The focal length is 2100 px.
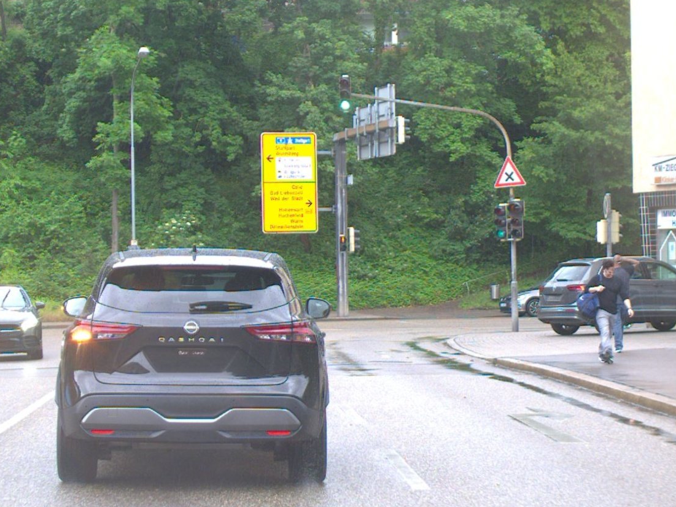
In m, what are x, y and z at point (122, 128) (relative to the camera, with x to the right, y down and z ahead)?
(-7.86, -4.54, 76.65)

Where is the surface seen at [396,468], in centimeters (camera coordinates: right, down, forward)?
(43, 154, 1521)

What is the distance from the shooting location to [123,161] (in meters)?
77.1

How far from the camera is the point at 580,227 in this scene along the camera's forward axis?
78317 millimetres

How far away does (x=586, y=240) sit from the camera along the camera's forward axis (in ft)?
260

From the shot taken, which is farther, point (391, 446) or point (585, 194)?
point (585, 194)

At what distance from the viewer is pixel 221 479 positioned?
13.8 metres

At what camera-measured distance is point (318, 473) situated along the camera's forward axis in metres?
13.3

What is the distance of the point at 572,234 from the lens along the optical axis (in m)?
79.9

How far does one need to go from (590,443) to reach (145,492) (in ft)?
19.2

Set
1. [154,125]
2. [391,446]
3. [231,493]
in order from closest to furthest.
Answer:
[231,493] → [391,446] → [154,125]

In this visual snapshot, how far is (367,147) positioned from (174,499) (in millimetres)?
65046

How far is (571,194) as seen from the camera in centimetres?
7982

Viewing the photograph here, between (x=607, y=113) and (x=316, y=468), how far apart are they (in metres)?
66.3

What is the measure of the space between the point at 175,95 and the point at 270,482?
6305 cm

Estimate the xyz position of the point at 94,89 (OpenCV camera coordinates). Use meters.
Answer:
(-9.18, -6.16, 79.36)

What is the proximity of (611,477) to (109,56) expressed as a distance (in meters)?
63.5

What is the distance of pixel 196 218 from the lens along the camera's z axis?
78.6 metres

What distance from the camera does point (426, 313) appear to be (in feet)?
244

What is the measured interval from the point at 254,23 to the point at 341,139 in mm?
5685

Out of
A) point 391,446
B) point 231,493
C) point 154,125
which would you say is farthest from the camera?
point 154,125

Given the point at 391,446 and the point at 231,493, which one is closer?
the point at 231,493
